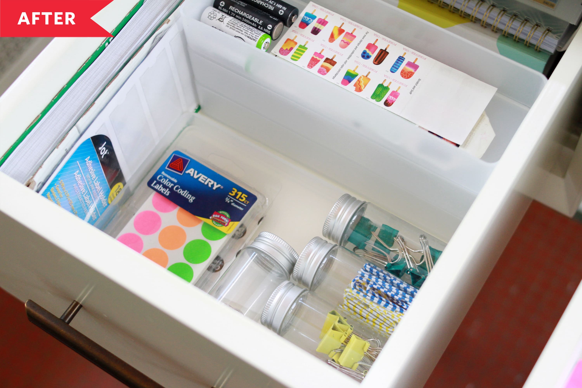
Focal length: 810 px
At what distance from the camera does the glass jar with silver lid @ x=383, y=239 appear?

530 mm

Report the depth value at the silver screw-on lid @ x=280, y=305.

489 mm

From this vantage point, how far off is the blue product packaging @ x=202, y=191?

554 mm

